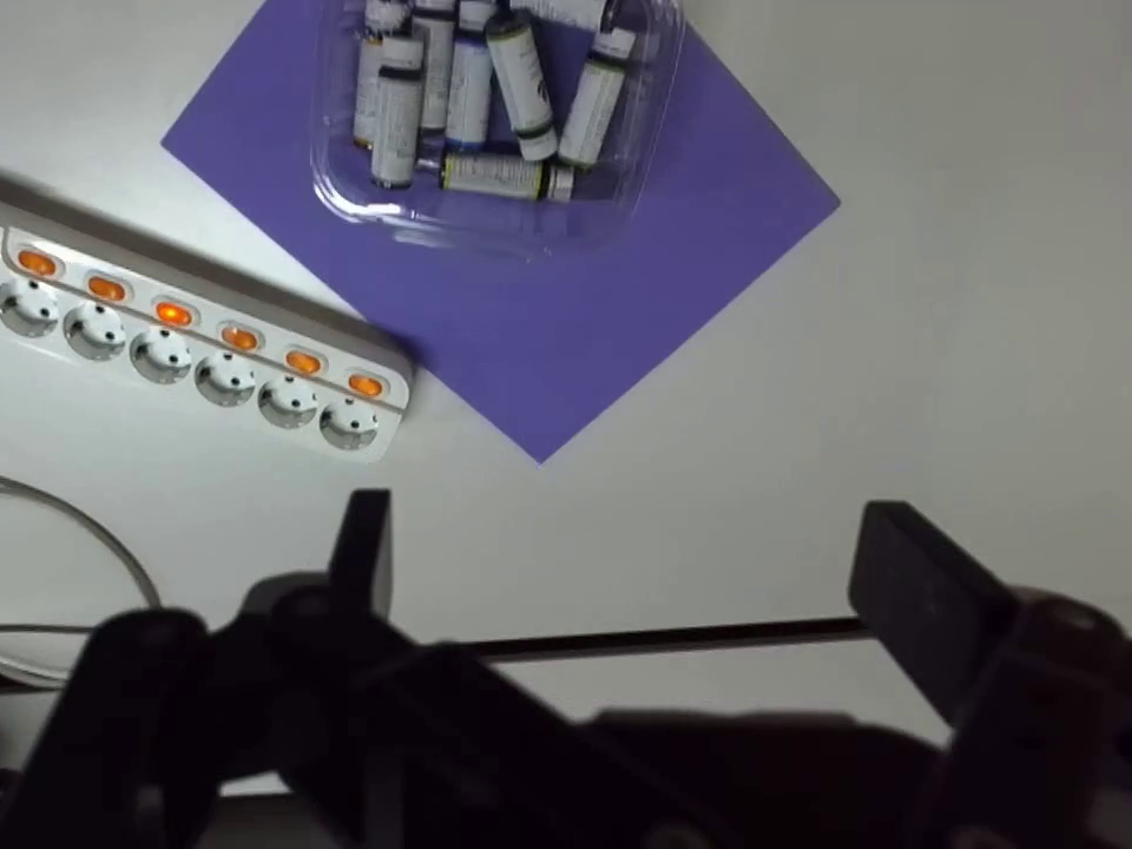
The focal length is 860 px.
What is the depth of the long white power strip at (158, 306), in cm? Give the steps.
Physical size ≈ 8.4 cm
Edge pixels: (131, 385), (174, 262)
Size in pixels = √((174 − 131)² + (385 − 262)²) = 130 px
Depth = focal length × physical size / size in pixels = 860 × 8.4 / 130 = 55.6 cm
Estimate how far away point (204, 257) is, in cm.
55.6
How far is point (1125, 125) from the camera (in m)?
0.52
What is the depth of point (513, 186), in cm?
50.6
